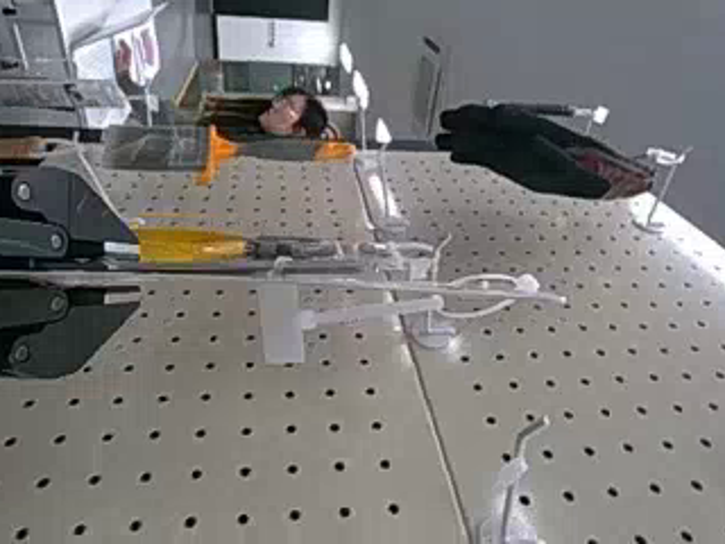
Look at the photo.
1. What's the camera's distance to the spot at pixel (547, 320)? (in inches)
17.3
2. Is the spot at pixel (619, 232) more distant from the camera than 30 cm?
yep
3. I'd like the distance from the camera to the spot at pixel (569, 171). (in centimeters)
47.7
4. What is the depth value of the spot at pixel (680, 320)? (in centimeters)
45.7
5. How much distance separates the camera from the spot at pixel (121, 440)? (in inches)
12.0
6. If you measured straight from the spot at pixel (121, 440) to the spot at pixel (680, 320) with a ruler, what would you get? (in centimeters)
47.1
